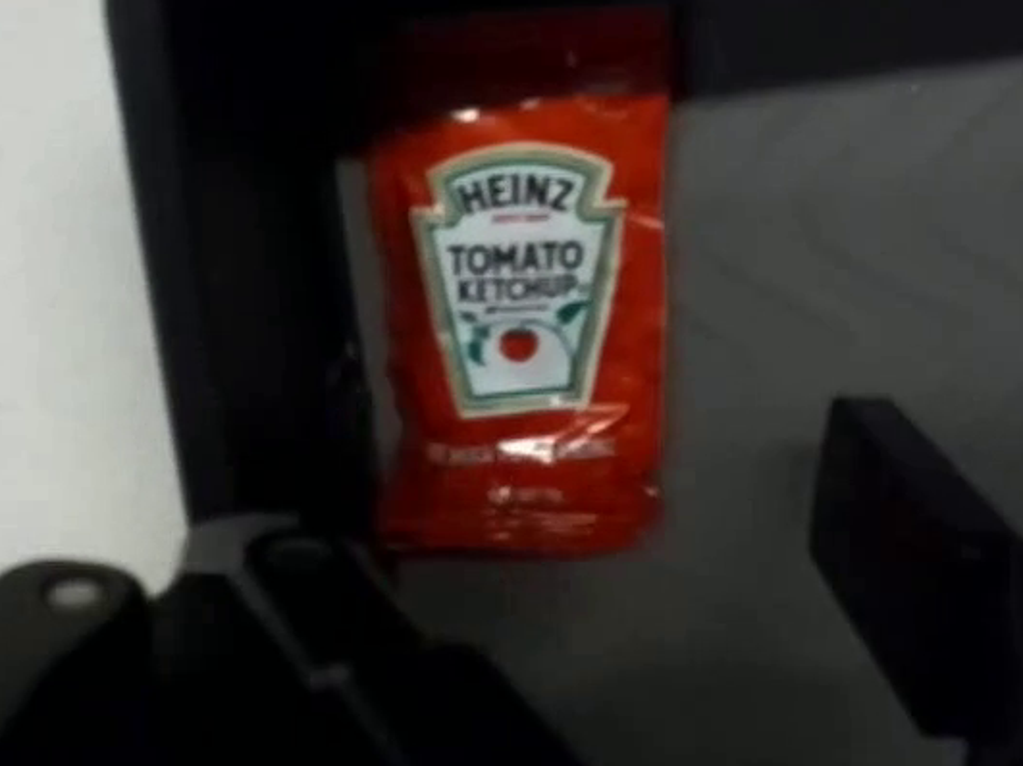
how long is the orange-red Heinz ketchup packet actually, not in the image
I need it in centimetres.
close to 7.1 cm

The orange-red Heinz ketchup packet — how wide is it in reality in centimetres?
About 3.6 cm across.

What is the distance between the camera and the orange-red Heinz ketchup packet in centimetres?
It's roughly 17.8 cm from the lens.

